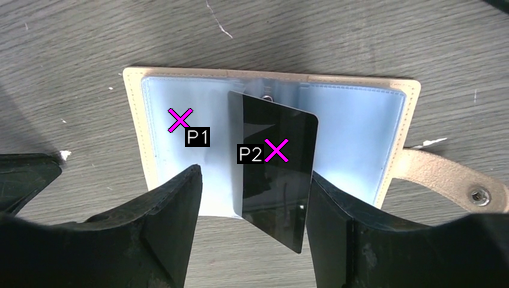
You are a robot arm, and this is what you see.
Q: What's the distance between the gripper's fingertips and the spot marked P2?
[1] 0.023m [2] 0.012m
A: 1
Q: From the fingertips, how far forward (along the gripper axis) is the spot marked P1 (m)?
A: 0.028m
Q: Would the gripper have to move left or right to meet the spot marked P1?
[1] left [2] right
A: 1
